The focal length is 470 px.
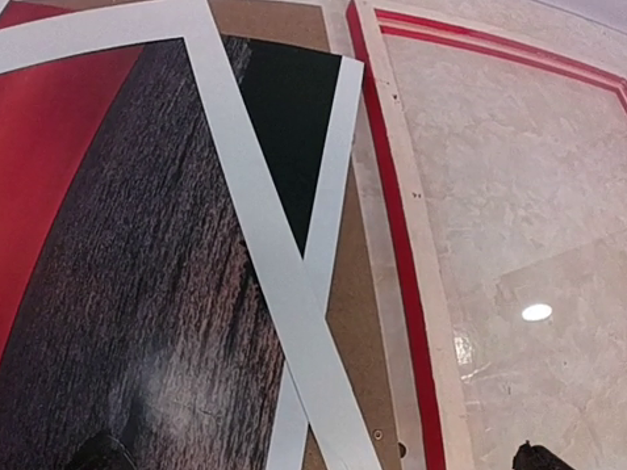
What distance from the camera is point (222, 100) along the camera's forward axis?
278mm

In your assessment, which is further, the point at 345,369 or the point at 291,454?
the point at 345,369

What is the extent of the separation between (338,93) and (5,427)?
276mm

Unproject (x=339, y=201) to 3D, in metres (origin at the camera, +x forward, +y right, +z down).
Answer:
(0.263, 0.015, -0.019)

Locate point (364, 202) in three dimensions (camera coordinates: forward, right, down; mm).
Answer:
(273, 30, -19)

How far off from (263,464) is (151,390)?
0.200ft

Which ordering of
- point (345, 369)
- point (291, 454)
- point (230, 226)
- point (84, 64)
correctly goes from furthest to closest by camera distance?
1. point (84, 64)
2. point (230, 226)
3. point (345, 369)
4. point (291, 454)

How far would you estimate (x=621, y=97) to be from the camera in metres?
0.42

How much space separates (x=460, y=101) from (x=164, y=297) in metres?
0.26

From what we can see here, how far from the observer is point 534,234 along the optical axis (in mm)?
296

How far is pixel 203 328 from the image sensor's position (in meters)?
0.21

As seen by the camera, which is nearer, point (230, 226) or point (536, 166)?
point (230, 226)

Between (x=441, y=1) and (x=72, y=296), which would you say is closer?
(x=72, y=296)

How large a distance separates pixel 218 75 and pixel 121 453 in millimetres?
229

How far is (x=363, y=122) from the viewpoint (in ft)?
0.99

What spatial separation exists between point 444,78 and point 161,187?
9.29 inches

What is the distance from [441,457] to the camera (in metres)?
0.20

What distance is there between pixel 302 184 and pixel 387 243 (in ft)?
0.19

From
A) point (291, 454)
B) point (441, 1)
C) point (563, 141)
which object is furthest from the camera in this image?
point (441, 1)

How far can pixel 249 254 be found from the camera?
0.777 ft

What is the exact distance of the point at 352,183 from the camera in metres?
0.27

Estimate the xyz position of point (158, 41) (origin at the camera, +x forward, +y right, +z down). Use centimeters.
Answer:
(29.2, -10.7, -13.5)

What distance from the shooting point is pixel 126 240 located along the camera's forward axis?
0.23 m
